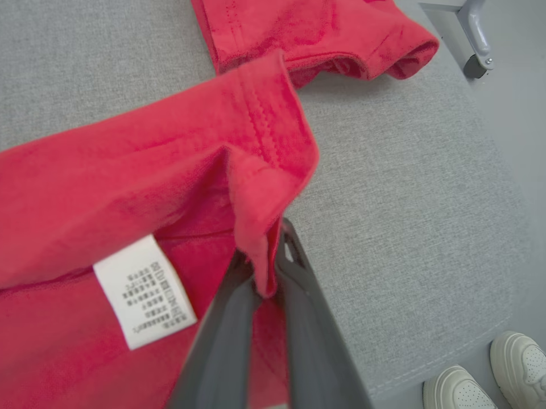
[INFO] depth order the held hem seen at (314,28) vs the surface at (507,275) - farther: The surface at (507,275)
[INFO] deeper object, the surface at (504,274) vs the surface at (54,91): The surface at (504,274)
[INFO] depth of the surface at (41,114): 157mm
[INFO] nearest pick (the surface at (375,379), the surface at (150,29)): The surface at (375,379)
